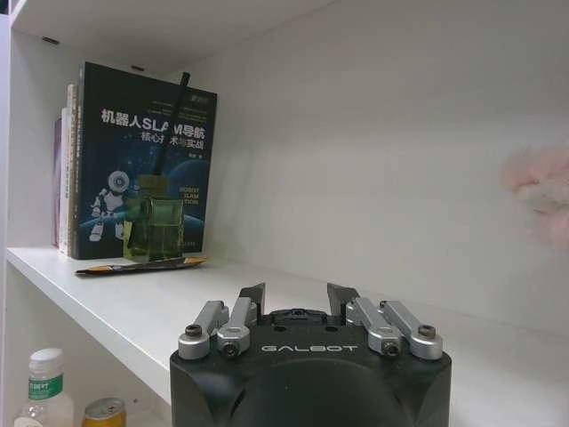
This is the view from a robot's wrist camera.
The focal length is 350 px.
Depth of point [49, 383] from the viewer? Looks like 48.0 cm.
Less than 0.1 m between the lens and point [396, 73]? no
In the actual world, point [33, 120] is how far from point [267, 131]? Approximately 37.7 cm.
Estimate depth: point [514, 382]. The camera is 18.3 cm from point [514, 382].
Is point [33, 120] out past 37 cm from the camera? yes
